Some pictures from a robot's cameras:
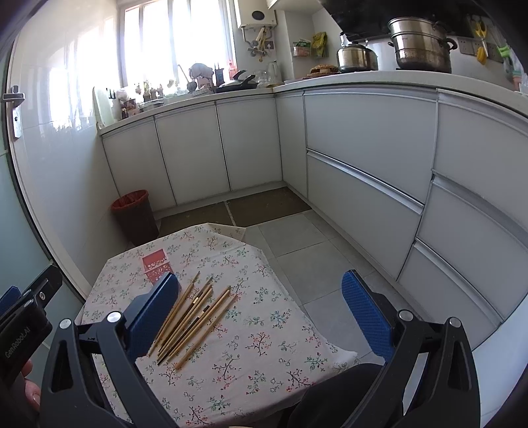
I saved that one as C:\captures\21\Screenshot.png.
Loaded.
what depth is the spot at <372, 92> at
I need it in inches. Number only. 19.3
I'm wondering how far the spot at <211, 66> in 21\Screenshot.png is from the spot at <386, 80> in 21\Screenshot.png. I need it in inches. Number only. 65.5
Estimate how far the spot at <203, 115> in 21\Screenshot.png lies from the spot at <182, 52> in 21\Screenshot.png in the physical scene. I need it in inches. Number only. 38.0
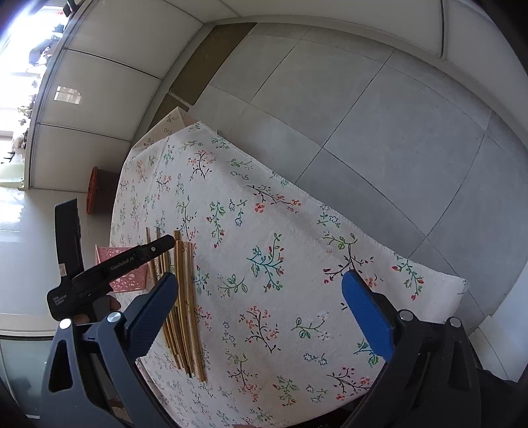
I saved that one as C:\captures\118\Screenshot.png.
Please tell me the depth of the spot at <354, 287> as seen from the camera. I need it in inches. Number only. 3.8
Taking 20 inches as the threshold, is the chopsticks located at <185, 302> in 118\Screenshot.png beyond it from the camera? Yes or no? No
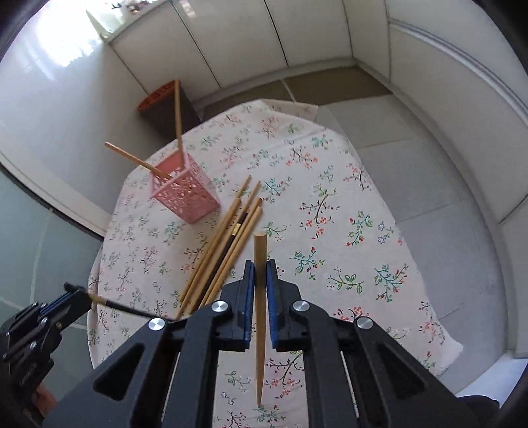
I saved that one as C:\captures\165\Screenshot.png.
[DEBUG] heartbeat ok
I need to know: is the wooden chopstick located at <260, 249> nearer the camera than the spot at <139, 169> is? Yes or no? Yes
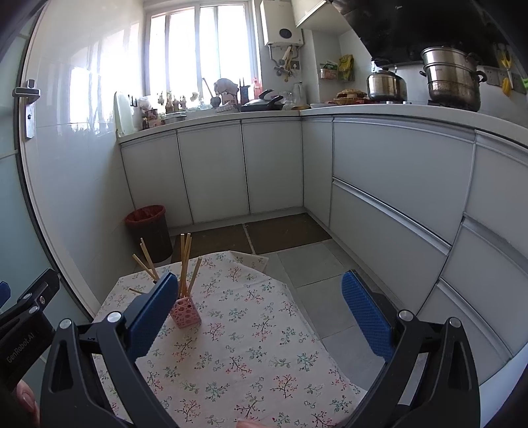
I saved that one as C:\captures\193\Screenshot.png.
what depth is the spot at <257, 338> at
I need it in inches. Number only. 16.5
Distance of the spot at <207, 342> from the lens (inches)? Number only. 16.2
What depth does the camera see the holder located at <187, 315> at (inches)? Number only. 17.5
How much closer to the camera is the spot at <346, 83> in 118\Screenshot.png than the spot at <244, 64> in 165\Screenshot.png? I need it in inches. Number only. 19.1
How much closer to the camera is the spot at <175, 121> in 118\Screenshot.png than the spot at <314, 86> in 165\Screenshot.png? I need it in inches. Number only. 16.6
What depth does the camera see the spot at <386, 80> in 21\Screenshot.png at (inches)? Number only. 15.5
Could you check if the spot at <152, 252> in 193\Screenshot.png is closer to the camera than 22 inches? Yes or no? No
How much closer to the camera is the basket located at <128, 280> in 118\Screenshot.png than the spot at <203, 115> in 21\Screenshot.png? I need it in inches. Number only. 32.2
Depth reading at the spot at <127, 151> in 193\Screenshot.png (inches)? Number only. 41.7
